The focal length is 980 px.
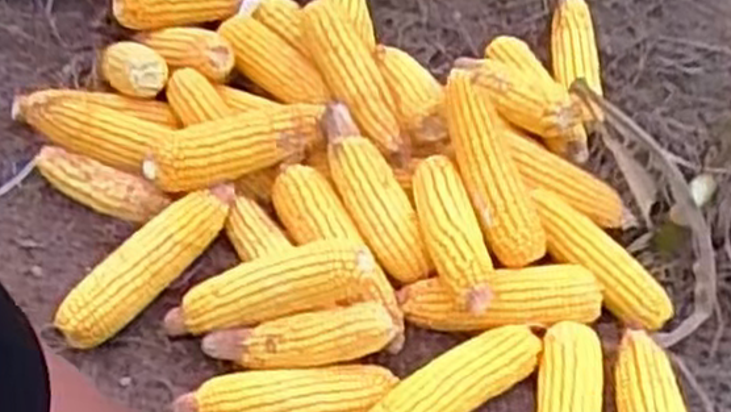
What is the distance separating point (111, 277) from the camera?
3.056ft

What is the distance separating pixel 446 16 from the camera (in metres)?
1.258

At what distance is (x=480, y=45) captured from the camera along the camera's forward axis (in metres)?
1.221

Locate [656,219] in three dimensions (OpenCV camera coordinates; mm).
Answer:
(323, 15, 1093)

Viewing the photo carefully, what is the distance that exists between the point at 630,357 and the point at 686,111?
1.307 feet

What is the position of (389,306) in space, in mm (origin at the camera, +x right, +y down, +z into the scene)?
(23, 96, 945)

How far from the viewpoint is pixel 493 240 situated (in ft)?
3.156

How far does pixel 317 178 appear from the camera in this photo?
1020 mm

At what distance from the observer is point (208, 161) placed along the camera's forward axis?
1.018 meters

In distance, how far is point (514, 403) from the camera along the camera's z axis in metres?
0.913

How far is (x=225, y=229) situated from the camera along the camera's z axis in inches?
39.42

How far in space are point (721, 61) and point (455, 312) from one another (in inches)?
20.74

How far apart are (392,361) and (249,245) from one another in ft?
0.625

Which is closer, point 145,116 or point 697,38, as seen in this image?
point 145,116

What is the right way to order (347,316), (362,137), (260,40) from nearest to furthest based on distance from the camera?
(347,316), (362,137), (260,40)

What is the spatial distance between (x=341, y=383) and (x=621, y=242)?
13.71 inches

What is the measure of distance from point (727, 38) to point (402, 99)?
1.499ft

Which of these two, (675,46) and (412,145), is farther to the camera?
(675,46)

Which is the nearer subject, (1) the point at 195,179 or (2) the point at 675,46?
(1) the point at 195,179

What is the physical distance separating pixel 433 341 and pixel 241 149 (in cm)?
28.1

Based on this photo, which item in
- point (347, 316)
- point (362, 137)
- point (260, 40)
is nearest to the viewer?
point (347, 316)

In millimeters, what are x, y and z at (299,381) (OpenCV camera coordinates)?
(-61, 160, 895)

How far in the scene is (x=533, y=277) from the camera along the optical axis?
37.75 inches
